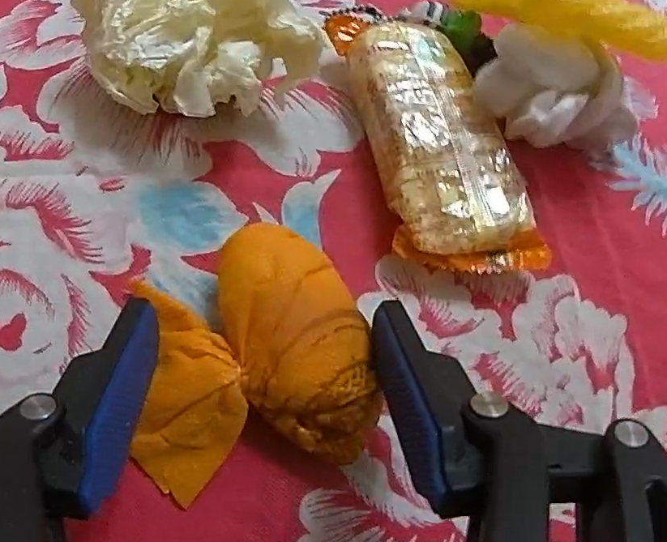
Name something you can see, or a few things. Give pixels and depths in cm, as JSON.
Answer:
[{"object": "white wad", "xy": [553, 89], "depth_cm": 14.3}, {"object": "crumpled orange wad", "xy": [290, 348], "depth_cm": 11.0}, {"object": "crumpled cream paper", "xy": [189, 36], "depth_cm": 12.9}, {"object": "gold snack wrapper", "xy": [439, 133], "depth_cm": 14.7}, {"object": "yellow strip", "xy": [560, 8], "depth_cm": 12.7}]

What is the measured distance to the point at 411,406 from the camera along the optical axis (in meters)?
0.09

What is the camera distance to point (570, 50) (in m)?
0.14

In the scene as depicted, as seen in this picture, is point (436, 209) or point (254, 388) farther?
point (436, 209)

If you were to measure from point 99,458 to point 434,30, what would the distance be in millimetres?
171

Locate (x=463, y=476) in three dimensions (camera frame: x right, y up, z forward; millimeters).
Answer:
(21, -33, 73)

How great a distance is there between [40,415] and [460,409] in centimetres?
7.2

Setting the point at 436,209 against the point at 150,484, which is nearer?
the point at 150,484

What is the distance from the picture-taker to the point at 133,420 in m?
0.09

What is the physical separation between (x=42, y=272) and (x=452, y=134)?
12.9 centimetres

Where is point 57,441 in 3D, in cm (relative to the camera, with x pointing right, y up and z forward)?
(-4.4, -3.0, 7.0)

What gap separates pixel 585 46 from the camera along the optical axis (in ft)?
0.47

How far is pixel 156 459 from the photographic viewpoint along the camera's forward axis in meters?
0.11

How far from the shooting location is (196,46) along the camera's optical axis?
126 millimetres

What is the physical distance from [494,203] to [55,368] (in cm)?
13.3

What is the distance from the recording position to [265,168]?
15.3 centimetres

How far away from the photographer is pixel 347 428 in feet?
0.37

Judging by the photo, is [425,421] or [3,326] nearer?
[425,421]
